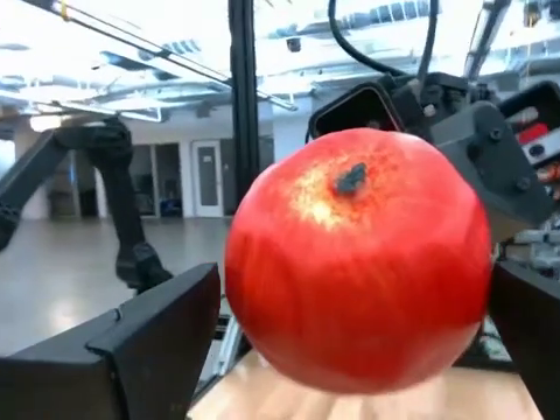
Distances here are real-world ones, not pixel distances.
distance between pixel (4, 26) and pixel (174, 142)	209 cm
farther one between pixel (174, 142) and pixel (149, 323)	pixel (174, 142)
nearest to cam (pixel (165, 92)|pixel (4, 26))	pixel (4, 26)
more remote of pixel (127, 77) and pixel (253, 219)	pixel (127, 77)
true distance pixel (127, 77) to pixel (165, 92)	51 cm
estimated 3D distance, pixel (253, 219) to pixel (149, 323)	3 cm
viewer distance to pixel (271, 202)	9 cm
